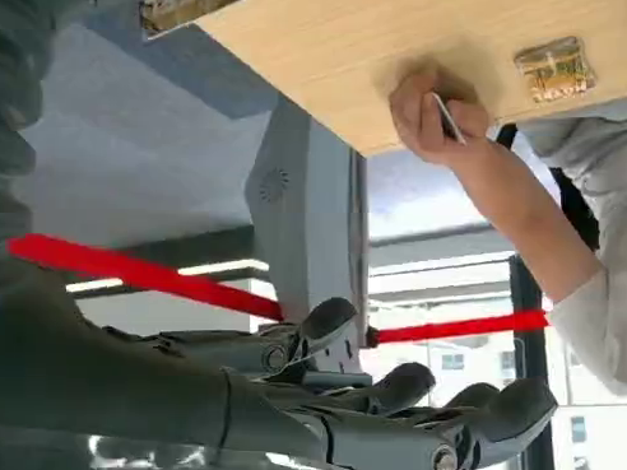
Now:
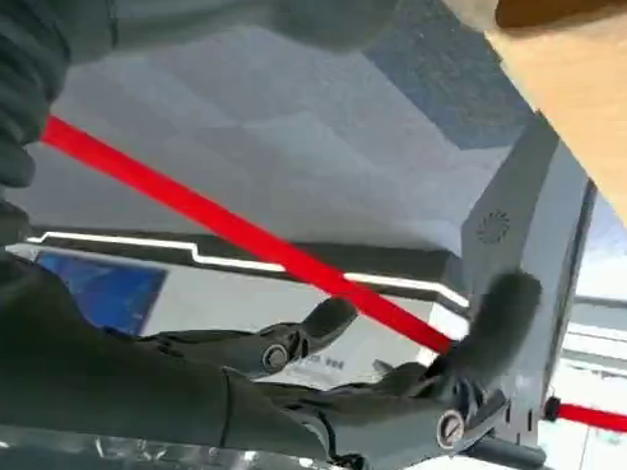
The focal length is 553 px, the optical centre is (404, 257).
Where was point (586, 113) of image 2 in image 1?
[270, 50]
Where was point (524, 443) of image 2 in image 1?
[348, 371]
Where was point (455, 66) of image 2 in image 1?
[202, 36]
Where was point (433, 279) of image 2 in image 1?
[246, 256]
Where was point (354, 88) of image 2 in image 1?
[101, 74]
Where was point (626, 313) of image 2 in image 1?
[430, 244]
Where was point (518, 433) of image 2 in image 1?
[339, 362]
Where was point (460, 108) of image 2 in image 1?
[221, 79]
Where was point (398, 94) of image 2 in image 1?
[151, 74]
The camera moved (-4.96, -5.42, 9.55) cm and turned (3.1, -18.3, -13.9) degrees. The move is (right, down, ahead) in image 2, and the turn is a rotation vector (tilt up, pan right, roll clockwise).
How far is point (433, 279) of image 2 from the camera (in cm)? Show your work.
Same point in image 1: (246, 256)
Lens distortion: small
Without the rotation = (246, 256) rotated by (-3.1, 18.3, 13.9) degrees = (426, 270)
Shift in y = 270 − 279 = -9 px, too small to triangulate
Depth ≈ 326.8 cm
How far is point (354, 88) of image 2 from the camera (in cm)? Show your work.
Same point in image 1: (101, 74)
Lens distortion: small
Without the rotation = (101, 74) rotated by (-3.1, 18.3, 13.9) degrees = (345, 83)
Shift in x = 345 − 354 = -9 px, too small to triangulate
Depth ≈ 193.1 cm
